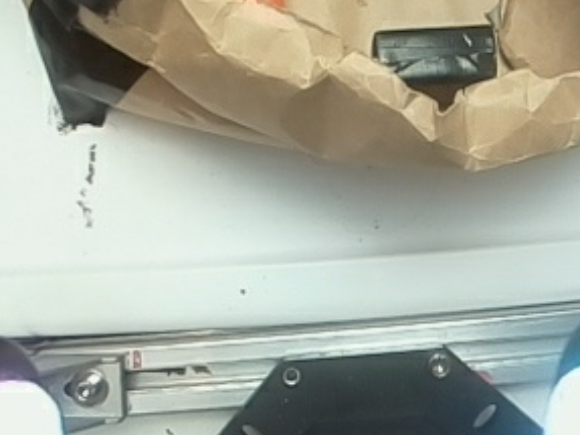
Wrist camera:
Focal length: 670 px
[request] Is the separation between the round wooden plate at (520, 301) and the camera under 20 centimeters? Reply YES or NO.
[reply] I can't answer that: there isn't a round wooden plate in the photo.
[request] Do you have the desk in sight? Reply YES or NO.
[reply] YES
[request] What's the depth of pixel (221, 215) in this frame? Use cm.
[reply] Approx. 29.3 centimeters
